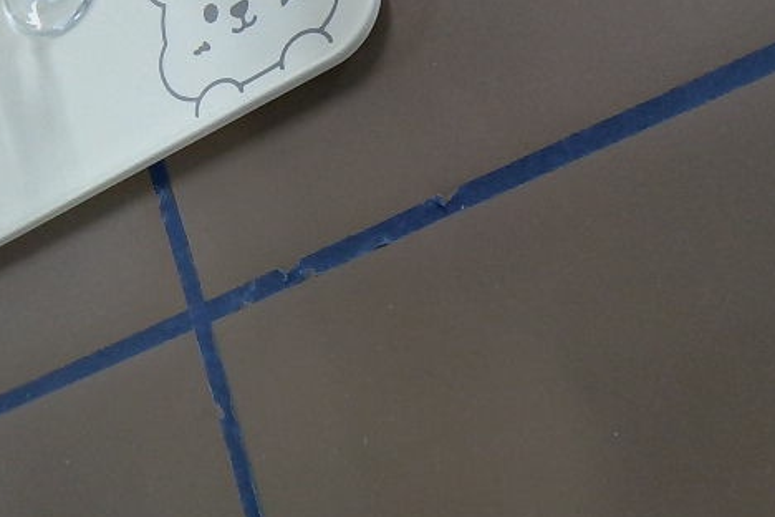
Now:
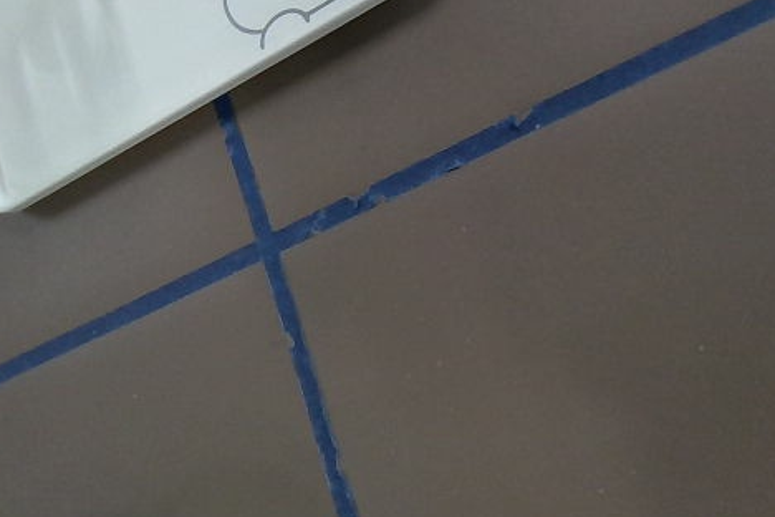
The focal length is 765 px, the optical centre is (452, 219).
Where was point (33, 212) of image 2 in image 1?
out of view
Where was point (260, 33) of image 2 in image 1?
[195, 101]
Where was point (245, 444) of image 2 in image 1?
[175, 515]
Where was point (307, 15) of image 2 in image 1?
[241, 86]
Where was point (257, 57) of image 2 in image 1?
[191, 126]
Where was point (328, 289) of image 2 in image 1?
[258, 361]
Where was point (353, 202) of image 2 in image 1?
[283, 275]
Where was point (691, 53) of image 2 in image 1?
[610, 141]
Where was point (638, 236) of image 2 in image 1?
[558, 320]
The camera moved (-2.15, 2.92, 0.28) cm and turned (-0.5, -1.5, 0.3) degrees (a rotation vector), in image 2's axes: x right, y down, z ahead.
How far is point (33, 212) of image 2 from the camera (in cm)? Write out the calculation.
In image 1: out of view, so can't triangulate
Depth ≈ 41.5 cm
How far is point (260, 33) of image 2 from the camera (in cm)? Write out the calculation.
In image 1: (195, 101)
Lens distortion: small
Without the rotation = (195, 101) rotated by (0.5, 1.5, -0.3) degrees = (216, 96)
Disparity in y = 96 - 33 = 63 px
Pixels from centre = 96 - 219 = -123 px
Depth = (focal length * move down - pixels from centre * move ahead) / disparity = (765 * 2.92 - (-123) * 0.28) / 63 = (2233.8 - (-34.44)) / 63 = 2268.24 / 63 = 36.0 cm
